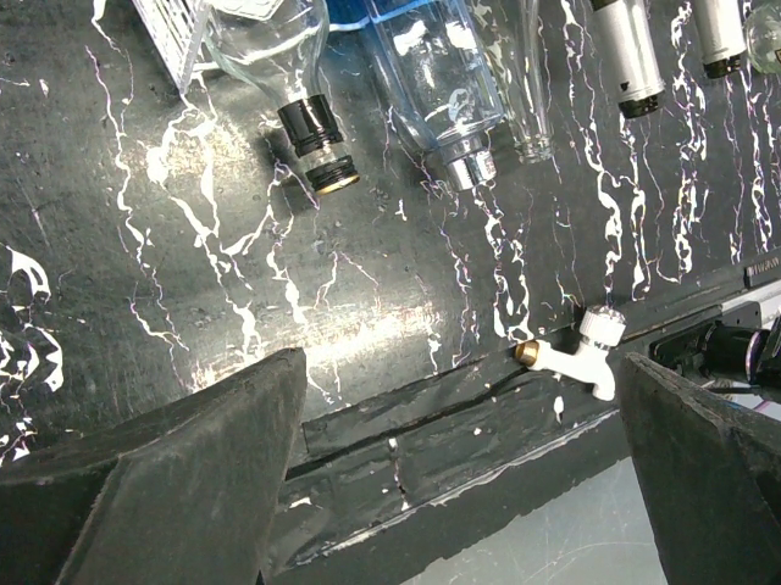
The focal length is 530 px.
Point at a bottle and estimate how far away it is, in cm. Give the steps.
Pixel: (421, 35)
Opposite edges: (391, 103), (487, 70)
Size in the image = sqrt((487 - 391)**2 + (103 - 70)**2) = 102 px
True size ~ 6.7 cm
Distance = focal length * true size / size in the image = 530 * 6.7 / 102 = 34.8 cm
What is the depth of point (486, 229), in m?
0.438
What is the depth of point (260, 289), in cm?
34.7
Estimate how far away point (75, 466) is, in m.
0.068
